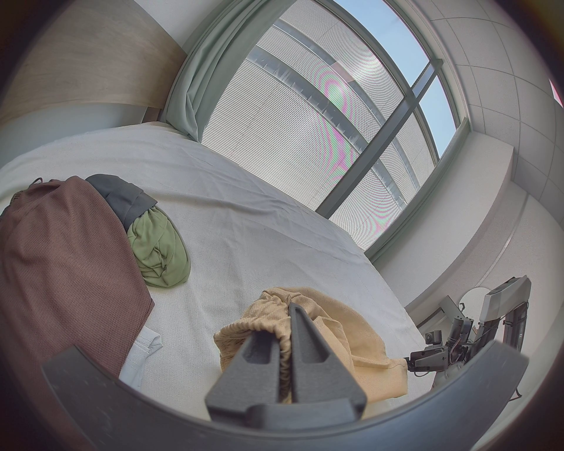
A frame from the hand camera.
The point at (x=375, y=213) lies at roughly 1.620 m from the camera.
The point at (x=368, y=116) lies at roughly 1.096 m from the camera.
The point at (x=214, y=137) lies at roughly 0.936 m from the camera.
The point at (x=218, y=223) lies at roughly 0.382 m from the camera.
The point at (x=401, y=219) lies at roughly 1.617 m from the camera.
